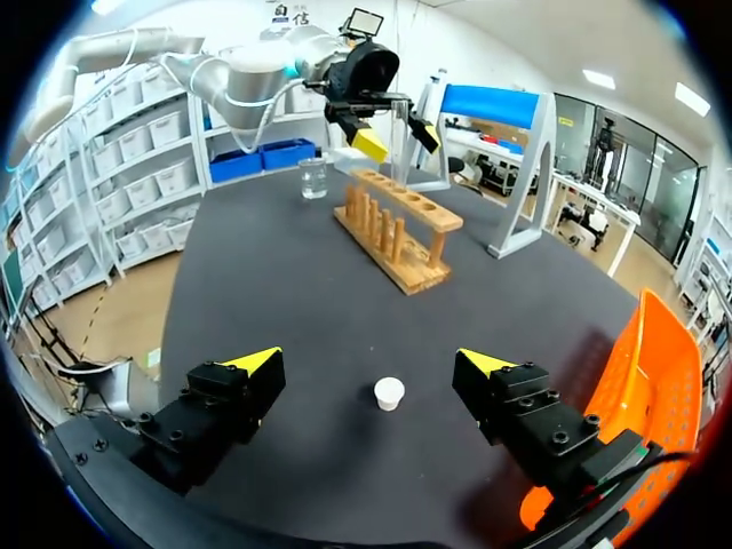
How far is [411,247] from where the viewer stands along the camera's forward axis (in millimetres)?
334

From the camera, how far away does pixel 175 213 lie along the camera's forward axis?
156.9 cm

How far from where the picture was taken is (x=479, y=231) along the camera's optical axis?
0.405 m

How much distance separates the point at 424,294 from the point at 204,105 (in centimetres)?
202.5

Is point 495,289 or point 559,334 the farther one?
point 495,289

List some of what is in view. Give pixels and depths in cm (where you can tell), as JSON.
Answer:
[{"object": "glass beaker", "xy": [311, 176]}, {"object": "stopper", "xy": [389, 392], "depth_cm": 15.3}]

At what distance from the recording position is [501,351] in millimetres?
207

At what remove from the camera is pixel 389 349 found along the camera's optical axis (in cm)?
21.7

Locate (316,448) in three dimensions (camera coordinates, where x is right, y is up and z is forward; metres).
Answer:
(-0.041, -0.136, 0.139)

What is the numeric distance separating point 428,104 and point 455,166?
1.663 metres

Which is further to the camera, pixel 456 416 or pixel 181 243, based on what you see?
pixel 181 243

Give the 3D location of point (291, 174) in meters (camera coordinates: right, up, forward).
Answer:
(-0.253, 0.293, 0.696)

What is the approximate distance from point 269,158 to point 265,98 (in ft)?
4.852

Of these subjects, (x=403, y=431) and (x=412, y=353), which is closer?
(x=403, y=431)

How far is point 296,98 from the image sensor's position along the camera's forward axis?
1.411 meters

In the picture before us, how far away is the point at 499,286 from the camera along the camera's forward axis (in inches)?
11.23

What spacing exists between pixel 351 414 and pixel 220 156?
240.3 cm

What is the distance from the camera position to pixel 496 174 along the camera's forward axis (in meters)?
2.914
